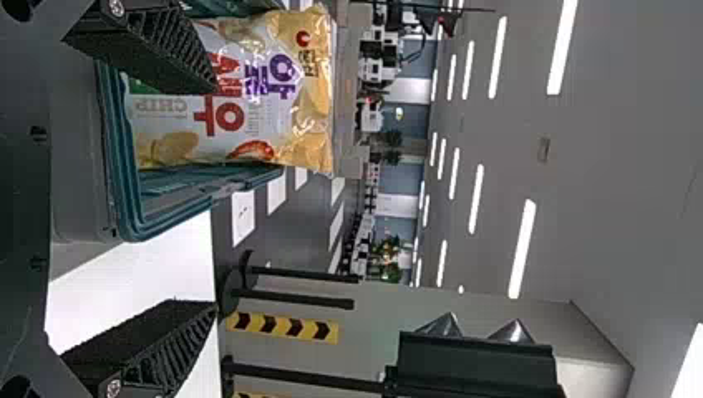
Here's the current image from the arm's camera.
From the lens, the yellow-and-white bag at (274, 92) is about 0.37 meters away.
In the comparison between the spot at pixel (476, 68) and the spot at pixel (662, 286), the closer to the camera is the spot at pixel (662, 286).
Of the pair the spot at pixel (143, 234) and the spot at pixel (538, 189), the one farther out is the spot at pixel (538, 189).
The camera is separated from the spot at pixel (380, 19) by 8.22 meters.
Along the camera's viewing axis, the spot at pixel (161, 191) is 0.27 meters out.
The camera's distance to the spot at pixel (672, 310) comes out to 2.01 meters.
The Euclidean distance from the spot at pixel (662, 286) to the yellow-and-white bag at (274, 92) measures 2.64 meters.
The spot at pixel (672, 310) lies at a distance from the spot at pixel (161, 191) of about 2.69 meters.
